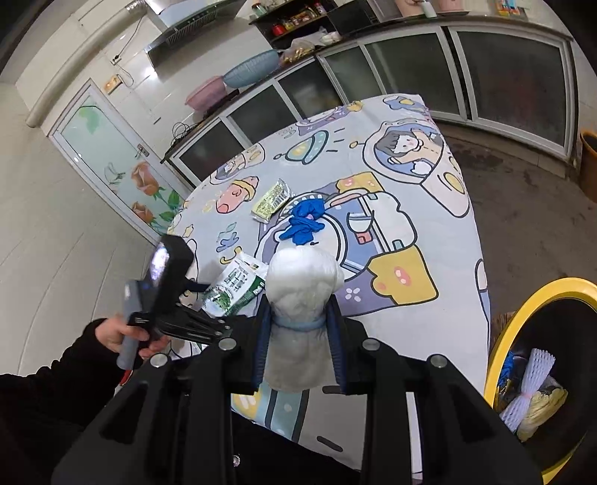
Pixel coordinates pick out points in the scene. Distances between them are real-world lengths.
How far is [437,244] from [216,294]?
32.9cm

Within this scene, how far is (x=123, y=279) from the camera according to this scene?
4.809 feet

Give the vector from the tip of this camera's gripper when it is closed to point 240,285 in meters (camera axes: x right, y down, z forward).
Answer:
(-0.090, 0.030, 0.212)

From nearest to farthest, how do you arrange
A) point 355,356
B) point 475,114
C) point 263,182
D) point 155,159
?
point 355,356
point 263,182
point 475,114
point 155,159

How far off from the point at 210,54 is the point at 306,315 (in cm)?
238.7

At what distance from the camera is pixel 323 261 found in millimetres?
112

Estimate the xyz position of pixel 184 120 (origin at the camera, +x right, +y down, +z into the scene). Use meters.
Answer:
(-1.046, -1.120, 1.699)

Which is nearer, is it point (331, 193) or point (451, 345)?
point (451, 345)

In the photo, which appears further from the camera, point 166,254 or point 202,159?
point 202,159

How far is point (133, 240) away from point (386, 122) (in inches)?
90.67

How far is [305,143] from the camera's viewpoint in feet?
1.95

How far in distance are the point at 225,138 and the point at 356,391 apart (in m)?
1.69

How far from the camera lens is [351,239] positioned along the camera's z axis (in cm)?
31.2

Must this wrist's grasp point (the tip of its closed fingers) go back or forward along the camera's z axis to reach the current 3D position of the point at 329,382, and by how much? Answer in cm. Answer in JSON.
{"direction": "forward", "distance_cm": 6.7}

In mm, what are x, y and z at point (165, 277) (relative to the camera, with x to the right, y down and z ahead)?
(-150, 39, 224)

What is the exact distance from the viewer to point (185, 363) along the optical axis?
69mm

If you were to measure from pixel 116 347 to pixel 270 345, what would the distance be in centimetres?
27.3

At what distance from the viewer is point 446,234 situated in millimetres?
239

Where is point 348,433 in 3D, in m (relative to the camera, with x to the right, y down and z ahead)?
(0.047, 0.180, 0.156)

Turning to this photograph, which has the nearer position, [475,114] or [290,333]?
[290,333]

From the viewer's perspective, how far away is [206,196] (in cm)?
73.7

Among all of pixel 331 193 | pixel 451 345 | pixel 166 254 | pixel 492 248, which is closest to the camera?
pixel 451 345

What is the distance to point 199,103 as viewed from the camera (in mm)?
1371

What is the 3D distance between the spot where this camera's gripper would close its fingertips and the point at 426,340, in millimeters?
141

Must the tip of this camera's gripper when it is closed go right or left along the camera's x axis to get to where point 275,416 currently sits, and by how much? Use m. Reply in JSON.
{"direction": "left", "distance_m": 0.027}

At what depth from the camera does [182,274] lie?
239 millimetres

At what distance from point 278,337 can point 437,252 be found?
212mm
